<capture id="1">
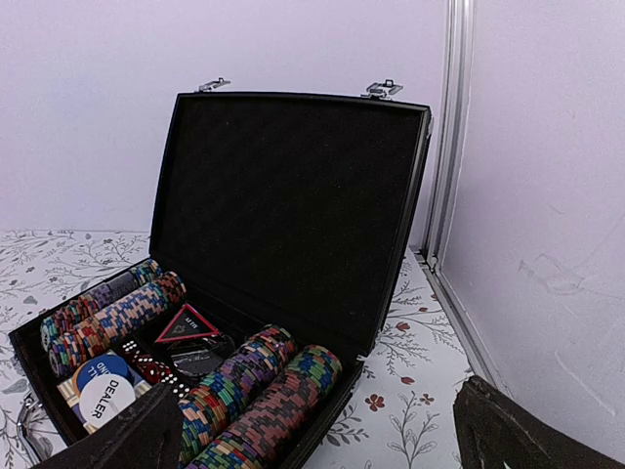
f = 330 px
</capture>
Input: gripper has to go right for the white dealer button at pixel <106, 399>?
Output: No.
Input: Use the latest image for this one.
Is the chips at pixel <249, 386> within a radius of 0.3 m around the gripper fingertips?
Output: Yes.
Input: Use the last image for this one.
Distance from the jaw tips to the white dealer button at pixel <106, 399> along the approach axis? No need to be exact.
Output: 0.06 m.
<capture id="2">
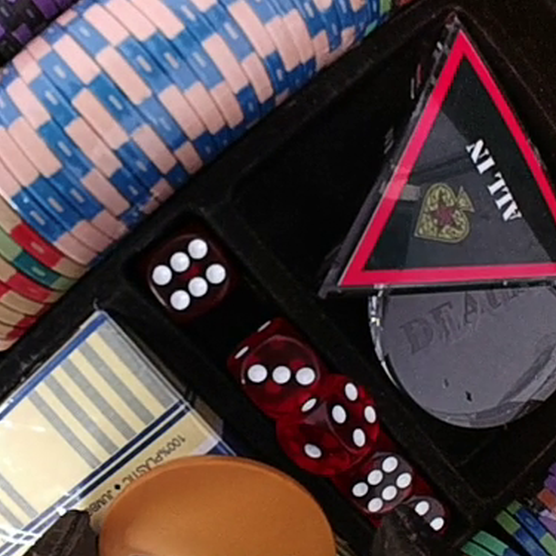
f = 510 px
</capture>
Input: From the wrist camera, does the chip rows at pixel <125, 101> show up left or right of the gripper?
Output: Left.
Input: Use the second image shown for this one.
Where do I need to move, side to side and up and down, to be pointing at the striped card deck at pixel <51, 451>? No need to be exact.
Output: Left 0.04 m, then up 0.02 m.
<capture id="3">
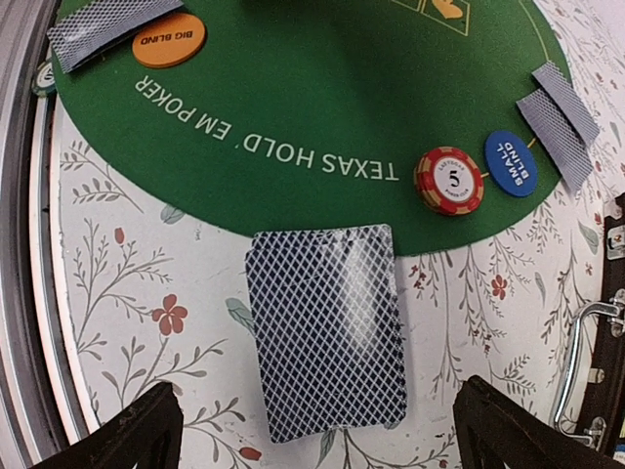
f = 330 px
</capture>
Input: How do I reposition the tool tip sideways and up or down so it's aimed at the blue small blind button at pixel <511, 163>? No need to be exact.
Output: Right 0.13 m, then up 0.05 m.
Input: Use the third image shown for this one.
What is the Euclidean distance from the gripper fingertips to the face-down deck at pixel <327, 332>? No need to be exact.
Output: 0.05 m.
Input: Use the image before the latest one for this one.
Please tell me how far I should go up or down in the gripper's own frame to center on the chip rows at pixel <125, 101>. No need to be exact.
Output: Up 0.08 m.
